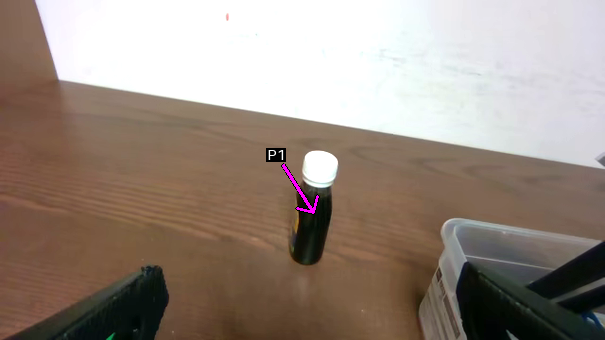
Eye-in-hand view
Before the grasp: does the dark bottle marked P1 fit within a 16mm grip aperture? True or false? False
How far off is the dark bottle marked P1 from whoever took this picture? About 276mm
